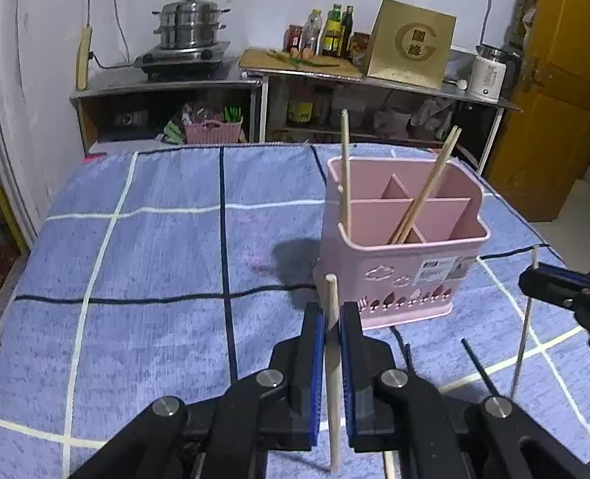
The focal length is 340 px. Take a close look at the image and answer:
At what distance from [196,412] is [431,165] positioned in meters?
0.328

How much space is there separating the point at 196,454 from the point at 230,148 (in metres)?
0.551

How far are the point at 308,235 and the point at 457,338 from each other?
0.219 meters

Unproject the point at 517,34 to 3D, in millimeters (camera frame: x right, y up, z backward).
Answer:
(1194, 1135, -1289)

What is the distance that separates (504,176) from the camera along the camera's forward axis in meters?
1.479

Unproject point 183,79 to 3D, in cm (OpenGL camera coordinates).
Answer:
(-40.4, 55.2, -103.7)

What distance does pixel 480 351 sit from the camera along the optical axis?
0.987 feet

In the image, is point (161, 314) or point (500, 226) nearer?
point (161, 314)

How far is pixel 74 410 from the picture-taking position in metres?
0.224

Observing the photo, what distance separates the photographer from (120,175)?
499mm

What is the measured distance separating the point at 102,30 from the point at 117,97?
0.322 metres

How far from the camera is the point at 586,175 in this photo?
245.3cm

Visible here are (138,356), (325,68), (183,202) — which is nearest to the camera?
(138,356)

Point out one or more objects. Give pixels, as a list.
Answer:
- chopstick (333,368)

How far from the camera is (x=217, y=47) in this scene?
3.653ft

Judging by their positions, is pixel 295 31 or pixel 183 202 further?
pixel 295 31

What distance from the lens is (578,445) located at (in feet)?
0.651

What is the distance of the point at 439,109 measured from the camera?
4.707 feet
